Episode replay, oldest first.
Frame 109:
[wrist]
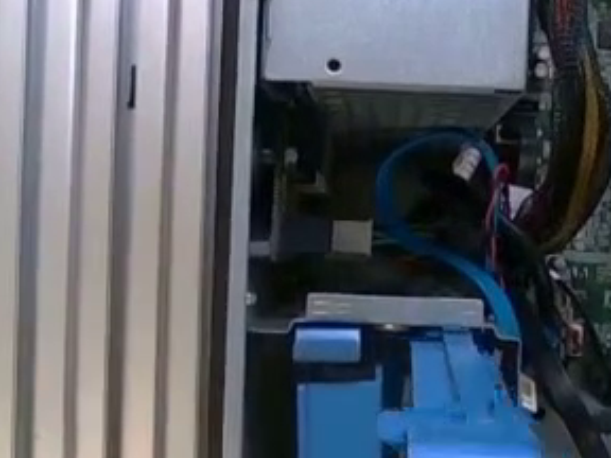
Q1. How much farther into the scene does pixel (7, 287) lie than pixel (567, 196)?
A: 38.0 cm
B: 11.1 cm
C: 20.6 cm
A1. B

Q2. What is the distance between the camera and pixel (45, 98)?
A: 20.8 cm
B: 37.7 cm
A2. B

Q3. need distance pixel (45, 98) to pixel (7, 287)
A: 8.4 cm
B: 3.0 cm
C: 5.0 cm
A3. A

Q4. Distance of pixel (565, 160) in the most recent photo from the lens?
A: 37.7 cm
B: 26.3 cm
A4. B

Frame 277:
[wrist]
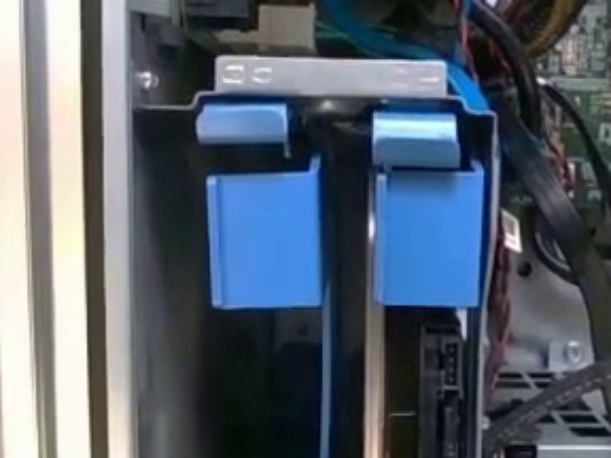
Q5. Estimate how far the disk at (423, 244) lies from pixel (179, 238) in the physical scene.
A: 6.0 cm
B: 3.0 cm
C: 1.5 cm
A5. A

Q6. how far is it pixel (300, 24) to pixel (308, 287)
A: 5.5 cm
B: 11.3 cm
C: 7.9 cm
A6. C

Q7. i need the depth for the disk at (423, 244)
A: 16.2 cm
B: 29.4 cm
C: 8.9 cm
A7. A

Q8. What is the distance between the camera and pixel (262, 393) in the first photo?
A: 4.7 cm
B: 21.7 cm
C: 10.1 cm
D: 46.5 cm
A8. B

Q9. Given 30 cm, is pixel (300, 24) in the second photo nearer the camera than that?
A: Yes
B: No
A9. A

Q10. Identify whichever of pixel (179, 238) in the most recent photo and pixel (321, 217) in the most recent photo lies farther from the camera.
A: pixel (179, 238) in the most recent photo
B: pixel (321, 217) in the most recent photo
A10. A

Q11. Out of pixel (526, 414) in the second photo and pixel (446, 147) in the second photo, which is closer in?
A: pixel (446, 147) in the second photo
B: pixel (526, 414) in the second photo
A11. A

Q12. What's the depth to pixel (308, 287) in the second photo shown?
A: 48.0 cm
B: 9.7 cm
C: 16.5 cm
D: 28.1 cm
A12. C

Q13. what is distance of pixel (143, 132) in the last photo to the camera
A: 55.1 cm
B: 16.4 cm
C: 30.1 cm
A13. B

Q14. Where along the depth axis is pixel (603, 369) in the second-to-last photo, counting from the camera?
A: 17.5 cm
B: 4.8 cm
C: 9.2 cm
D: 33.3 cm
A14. D

